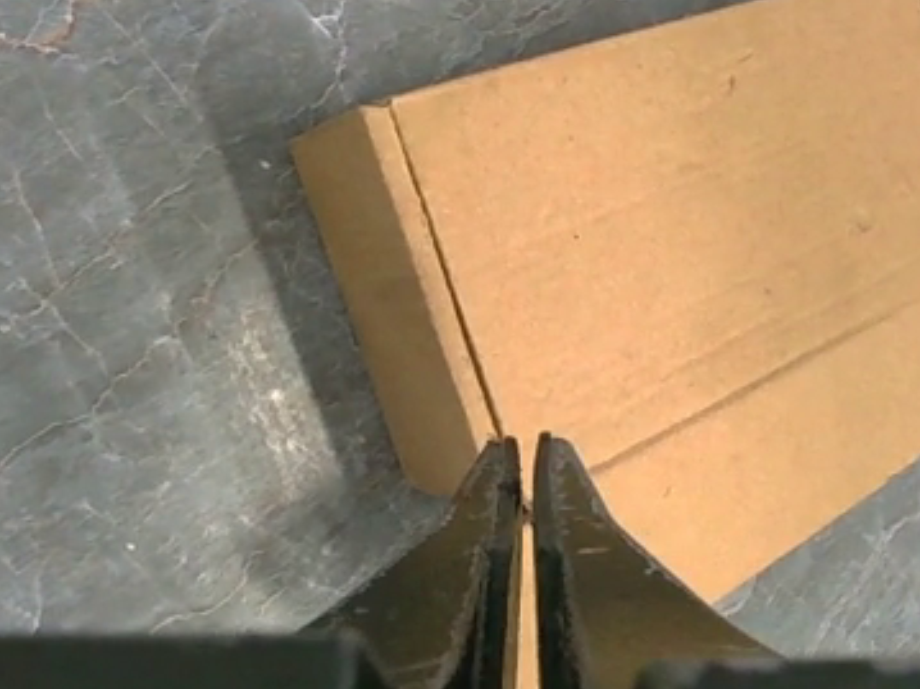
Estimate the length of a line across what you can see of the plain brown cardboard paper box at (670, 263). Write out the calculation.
True size ≈ 13.5 cm
Opposite edges: (609, 43), (756, 571)
Apparent size = √((756 − 609)² + (571 − 43)²) = 548 px
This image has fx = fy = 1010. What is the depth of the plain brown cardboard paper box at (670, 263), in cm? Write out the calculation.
Distance = focal length × true size ÷ apparent size = 1010 × 13.5 ÷ 548 = 24.9 cm
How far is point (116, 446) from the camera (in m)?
0.220
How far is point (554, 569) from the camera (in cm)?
9.5
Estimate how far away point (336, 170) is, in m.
0.217
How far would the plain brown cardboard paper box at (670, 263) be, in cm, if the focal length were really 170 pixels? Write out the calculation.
Distance = focal length × true size ÷ apparent size = 170 × 13.5 ÷ 548 = 4.2 cm
